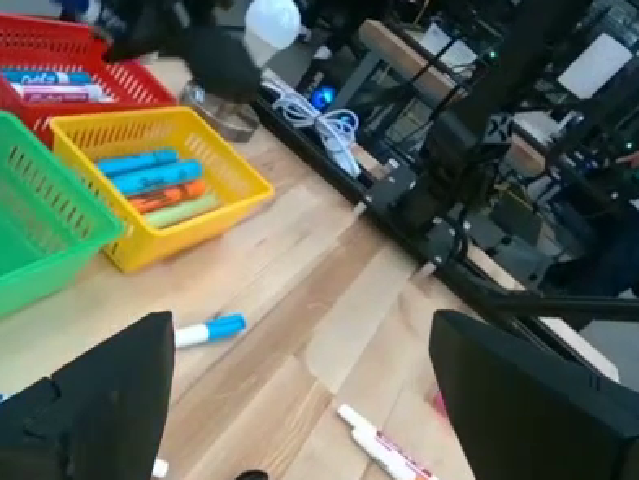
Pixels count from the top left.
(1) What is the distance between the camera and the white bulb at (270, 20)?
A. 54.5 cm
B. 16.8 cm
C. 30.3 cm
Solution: A
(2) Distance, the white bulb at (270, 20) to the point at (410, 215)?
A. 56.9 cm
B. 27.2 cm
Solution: B
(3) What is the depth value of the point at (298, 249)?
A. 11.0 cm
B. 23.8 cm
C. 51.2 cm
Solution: C
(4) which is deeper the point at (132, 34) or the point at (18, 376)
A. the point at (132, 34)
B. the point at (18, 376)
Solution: A
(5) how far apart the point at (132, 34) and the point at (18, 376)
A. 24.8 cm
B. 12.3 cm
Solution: A
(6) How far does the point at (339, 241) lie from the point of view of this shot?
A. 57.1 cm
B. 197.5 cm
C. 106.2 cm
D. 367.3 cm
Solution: A
